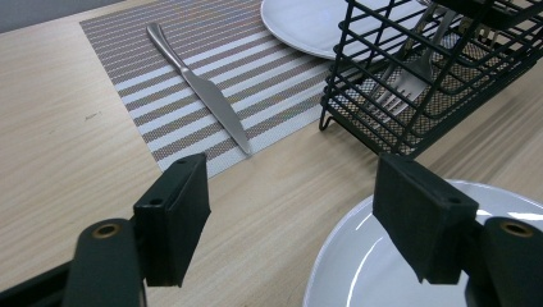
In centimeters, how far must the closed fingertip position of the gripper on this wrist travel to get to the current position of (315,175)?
10.4

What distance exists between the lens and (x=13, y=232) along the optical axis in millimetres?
185

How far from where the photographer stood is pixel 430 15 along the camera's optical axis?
18.0 centimetres

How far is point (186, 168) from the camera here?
0.089 meters

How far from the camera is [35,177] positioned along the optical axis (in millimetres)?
210

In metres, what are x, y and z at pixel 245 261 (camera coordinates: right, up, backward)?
(-0.016, -0.068, -0.176)

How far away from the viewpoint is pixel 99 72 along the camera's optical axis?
0.286 metres

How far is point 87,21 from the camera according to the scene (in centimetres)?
34.8

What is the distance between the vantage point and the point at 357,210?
6.73 inches

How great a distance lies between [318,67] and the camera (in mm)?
296

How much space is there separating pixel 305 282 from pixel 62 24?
40.7cm

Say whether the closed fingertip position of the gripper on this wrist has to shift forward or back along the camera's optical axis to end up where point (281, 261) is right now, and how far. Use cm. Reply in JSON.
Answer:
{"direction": "forward", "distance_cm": 6.3}

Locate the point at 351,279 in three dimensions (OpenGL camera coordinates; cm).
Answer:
(4.6, -7.2, -15.7)

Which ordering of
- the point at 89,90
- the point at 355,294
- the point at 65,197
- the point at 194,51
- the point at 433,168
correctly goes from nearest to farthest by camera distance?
the point at 355,294 → the point at 65,197 → the point at 433,168 → the point at 89,90 → the point at 194,51

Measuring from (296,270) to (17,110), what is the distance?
283mm

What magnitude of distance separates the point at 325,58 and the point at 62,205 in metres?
0.276

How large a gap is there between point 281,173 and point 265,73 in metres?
0.122

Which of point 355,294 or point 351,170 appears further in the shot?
point 351,170

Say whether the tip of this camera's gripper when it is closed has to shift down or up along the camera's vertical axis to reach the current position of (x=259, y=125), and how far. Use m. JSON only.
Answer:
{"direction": "up", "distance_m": 0.032}

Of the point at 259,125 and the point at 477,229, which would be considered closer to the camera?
the point at 477,229

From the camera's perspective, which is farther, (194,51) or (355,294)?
(194,51)

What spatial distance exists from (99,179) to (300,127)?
165 millimetres

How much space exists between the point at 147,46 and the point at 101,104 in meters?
0.097

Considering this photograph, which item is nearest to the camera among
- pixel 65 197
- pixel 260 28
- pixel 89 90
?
pixel 65 197

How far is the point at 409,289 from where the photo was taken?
0.523 ft

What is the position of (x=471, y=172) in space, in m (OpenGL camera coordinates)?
(0.160, -0.014, -0.219)

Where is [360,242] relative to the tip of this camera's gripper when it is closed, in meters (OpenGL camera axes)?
(0.044, -0.046, -0.053)
